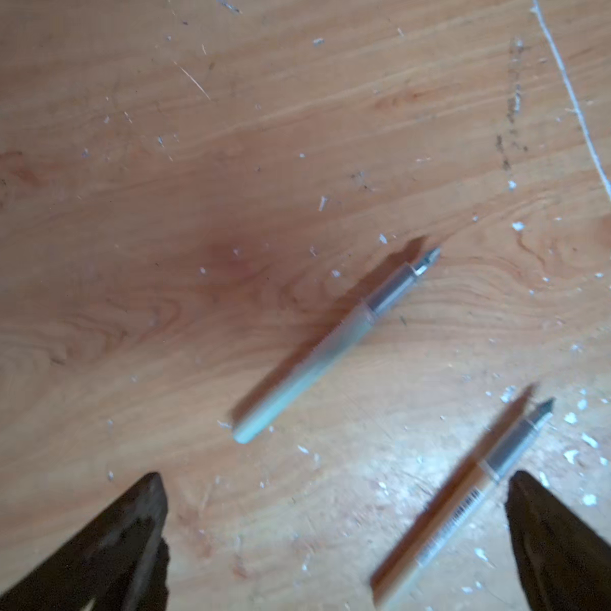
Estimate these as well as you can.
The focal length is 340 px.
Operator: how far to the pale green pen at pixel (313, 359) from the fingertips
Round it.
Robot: Distance is 0.07 m.
